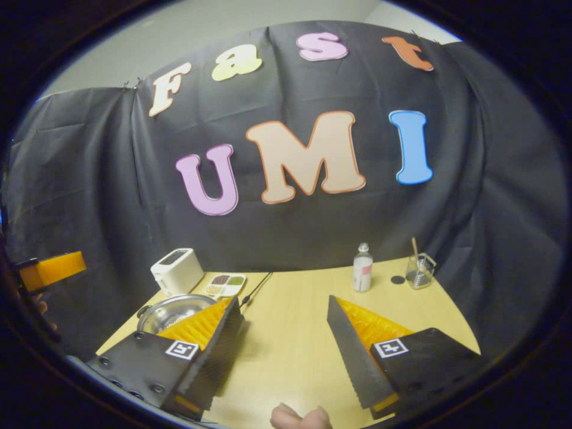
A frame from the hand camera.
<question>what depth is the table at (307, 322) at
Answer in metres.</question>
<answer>Approximately 0.478 m</answer>
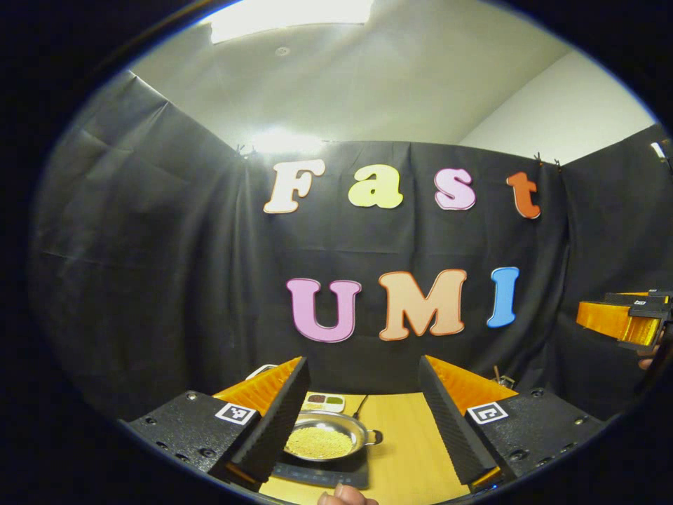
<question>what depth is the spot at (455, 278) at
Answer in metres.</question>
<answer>Approximately 0.741 m</answer>
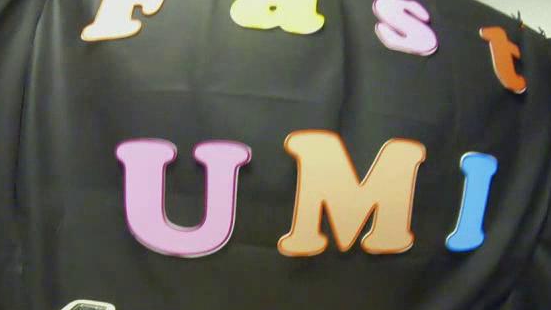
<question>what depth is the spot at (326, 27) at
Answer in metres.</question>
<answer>Approximately 0.721 m</answer>
